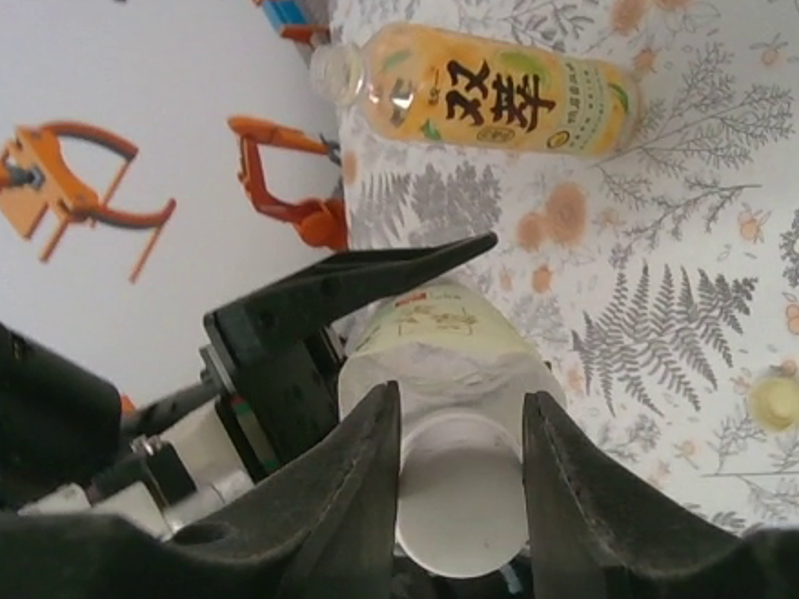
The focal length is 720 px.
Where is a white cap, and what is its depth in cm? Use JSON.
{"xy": [461, 525], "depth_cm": 14.4}
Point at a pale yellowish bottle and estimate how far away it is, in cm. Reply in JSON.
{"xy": [424, 82], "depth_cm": 36.7}
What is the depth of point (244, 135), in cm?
84.1
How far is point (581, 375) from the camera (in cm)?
52.3
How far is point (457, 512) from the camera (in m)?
0.143
